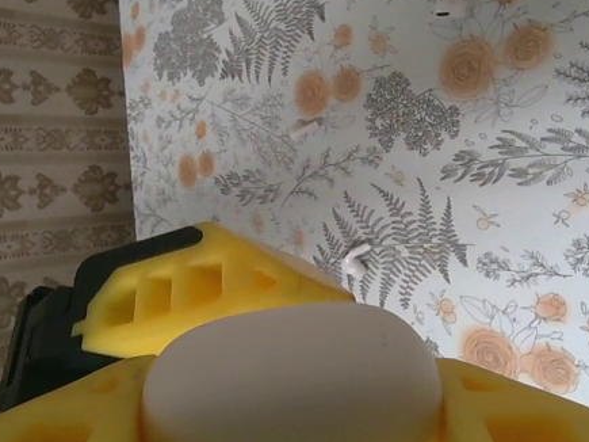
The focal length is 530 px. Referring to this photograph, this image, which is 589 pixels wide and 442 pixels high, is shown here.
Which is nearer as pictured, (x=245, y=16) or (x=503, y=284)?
(x=503, y=284)

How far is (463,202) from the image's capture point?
36.4 centimetres

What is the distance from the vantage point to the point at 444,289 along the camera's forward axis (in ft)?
1.255

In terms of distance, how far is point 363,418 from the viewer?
2.83 inches

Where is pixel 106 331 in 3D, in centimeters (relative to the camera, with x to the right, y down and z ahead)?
(-4.4, 2.6, 12.6)

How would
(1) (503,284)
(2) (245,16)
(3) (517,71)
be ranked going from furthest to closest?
(2) (245,16) > (1) (503,284) > (3) (517,71)

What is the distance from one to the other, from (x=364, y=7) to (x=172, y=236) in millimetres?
336

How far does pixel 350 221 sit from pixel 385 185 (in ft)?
0.156

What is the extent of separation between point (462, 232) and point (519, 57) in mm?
120

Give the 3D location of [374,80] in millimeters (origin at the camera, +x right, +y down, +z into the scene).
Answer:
(62, -109, 407)

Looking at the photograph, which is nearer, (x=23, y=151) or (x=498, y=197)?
(x=498, y=197)

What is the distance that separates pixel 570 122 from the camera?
308 millimetres

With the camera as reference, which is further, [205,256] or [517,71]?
[517,71]

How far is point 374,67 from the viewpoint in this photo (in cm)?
40.6

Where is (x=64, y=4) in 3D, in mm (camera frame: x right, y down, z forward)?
(-330, -309, 728)

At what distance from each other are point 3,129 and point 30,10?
0.172 meters

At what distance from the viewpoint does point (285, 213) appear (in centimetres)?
49.8

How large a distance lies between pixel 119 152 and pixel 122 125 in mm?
42

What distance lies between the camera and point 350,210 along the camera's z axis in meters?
0.440

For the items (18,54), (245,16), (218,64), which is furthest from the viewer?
(18,54)

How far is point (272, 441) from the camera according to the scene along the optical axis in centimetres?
7.2

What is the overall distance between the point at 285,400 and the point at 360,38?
0.384 m

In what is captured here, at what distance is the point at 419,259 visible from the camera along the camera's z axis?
39.5 centimetres
